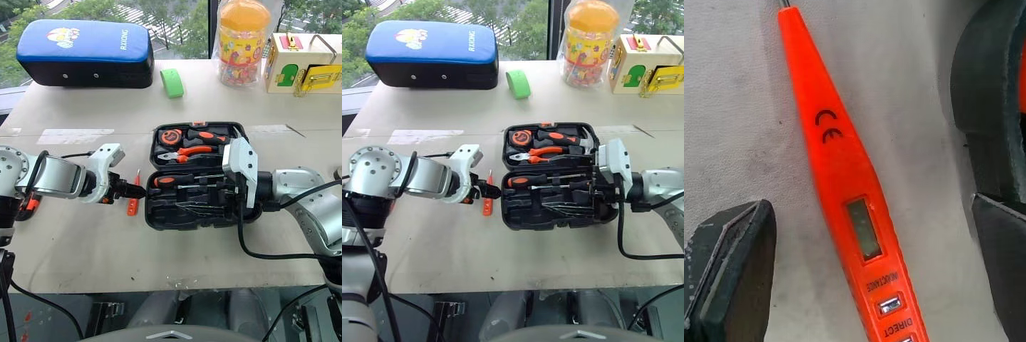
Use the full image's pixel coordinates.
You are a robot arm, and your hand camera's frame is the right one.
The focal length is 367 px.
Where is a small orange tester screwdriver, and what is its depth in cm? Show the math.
Position in the image: (847, 179)
Endpoints: (817, 197), (877, 176)
Span in the image = sqrt((877 - 817)**2 + (197 - 176)**2) = 64 px
True span ~ 1.8 cm
Distance from the camera = focal length * true span / span in the image = 367 * 1.8 / 64 = 10.3 cm
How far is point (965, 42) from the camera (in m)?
0.108
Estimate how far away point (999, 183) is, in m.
0.100
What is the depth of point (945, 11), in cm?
11.2
